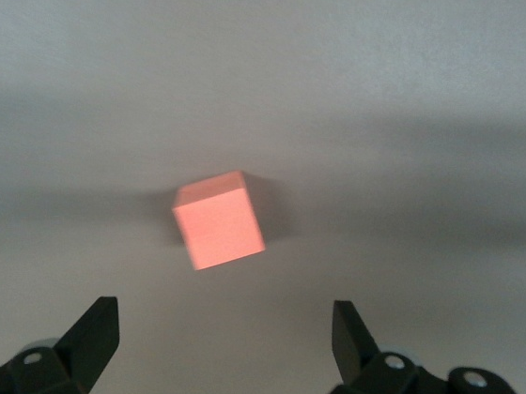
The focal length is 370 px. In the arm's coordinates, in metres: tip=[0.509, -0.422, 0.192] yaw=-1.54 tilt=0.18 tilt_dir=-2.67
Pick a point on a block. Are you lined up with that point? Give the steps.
Block: at (219, 221)
Going straight down, the gripper lands at: (223, 218)
Error right in the image ≈ -0.003 m
Error up in the image ≈ -0.003 m
Image right, in the arm's axes = (cos(yaw), sin(yaw)) = (cos(-1.54), sin(-1.54)) = (0.031, -1.000)
Image up, in the arm's axes = (-sin(yaw), cos(yaw)) = (1.000, 0.031)
Move = error right × image right + error up × image up = -0.003 × (0.031, -1.000) + (-0.003) × (1.000, 0.031) = (-0.003, 0.003) m
Target = tip + move = (0.509, -0.422) + (-0.003, 0.003) = (0.506, -0.419) m
Length of the move = √((-0.003)² + 0.003²) = 0.004 m
Lined up (within 0.02 m)? 0.004 < 0.02, so yes
